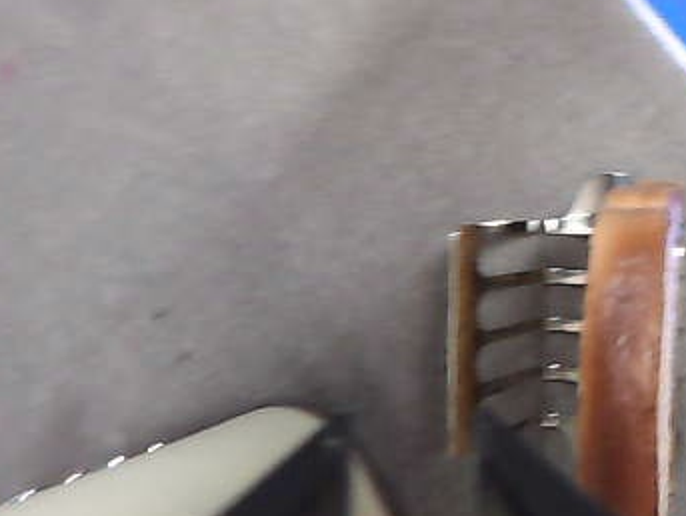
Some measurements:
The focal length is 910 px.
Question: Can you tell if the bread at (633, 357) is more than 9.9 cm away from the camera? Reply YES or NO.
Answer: YES

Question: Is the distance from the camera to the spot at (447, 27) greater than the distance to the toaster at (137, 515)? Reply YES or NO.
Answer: YES

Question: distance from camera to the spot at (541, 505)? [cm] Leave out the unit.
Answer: 9.8

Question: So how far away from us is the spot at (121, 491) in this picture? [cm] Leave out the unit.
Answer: 29.2

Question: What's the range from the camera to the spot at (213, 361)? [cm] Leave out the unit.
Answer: 43.2

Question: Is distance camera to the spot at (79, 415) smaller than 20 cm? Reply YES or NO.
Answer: NO

